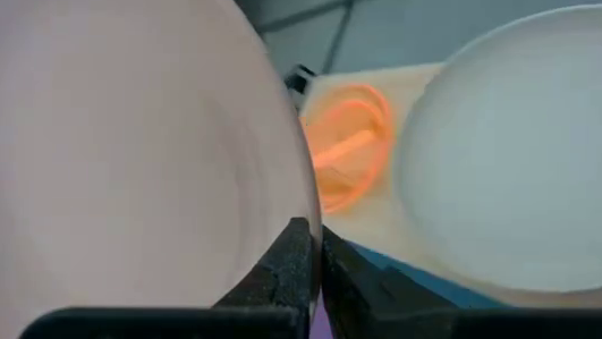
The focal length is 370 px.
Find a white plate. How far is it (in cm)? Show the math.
Pixel: (515, 150)
Opposite edges: (514, 23), (514, 287)
Size in the image = 287 - 23 = 264 px
True size ≈ 19.2 cm
Distance = focal length × true size / size in the image = 370 × 19.2 / 264 = 26.9 cm
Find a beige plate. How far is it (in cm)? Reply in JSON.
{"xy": [109, 174], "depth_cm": 15.2}
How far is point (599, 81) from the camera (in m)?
0.238
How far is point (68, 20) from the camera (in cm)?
13.4
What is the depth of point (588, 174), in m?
0.243
